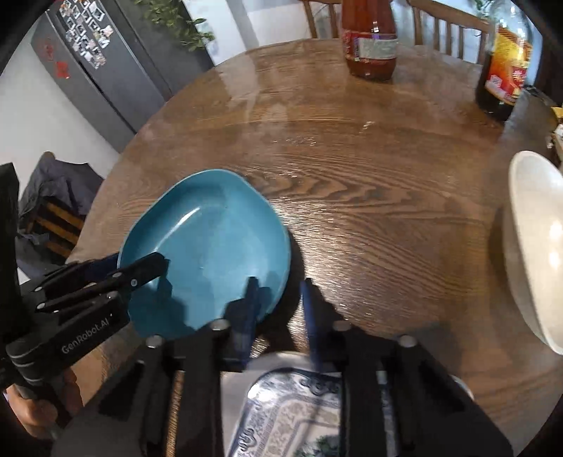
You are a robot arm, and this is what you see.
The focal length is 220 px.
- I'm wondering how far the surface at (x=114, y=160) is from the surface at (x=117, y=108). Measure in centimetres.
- roughly 61.9 cm
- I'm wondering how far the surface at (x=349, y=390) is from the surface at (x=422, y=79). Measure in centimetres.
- roughly 34.5 cm
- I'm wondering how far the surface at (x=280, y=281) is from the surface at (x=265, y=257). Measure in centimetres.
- roughly 2.6 cm
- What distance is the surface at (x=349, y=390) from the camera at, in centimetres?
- That's 4.8 cm.
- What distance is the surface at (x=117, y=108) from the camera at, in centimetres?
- The camera is 81.3 cm from the surface at (x=117, y=108).
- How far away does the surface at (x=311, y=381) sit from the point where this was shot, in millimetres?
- 97 mm from the camera.
